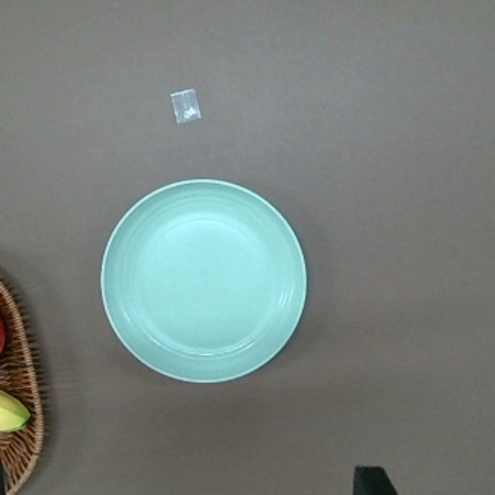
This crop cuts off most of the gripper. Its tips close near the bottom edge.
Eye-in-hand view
Input: How far is it from the fingertips to the plate located at [202, 280]? Say it as you would aloud.
Output: Forty-two centimetres
